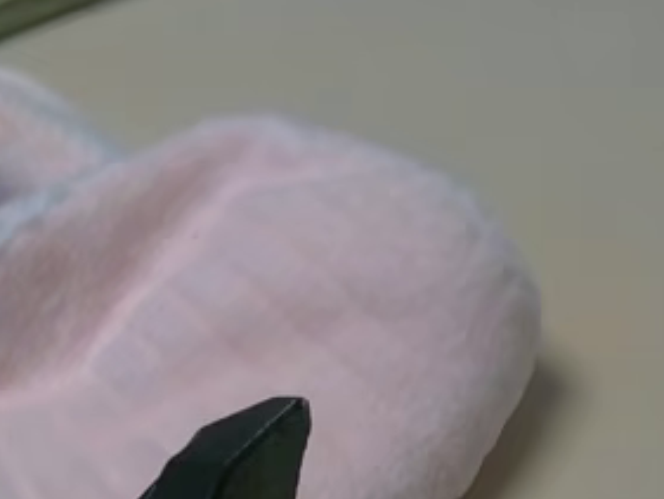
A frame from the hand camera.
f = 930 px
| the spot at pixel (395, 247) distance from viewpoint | 22 centimeters. |
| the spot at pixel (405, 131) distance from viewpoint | 36 centimeters. |
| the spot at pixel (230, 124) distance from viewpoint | 27 centimeters. |
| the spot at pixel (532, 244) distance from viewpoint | 29 centimeters. |
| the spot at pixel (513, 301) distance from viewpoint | 21 centimeters. |
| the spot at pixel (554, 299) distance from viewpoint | 26 centimeters. |
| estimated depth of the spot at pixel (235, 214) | 25 centimeters. |
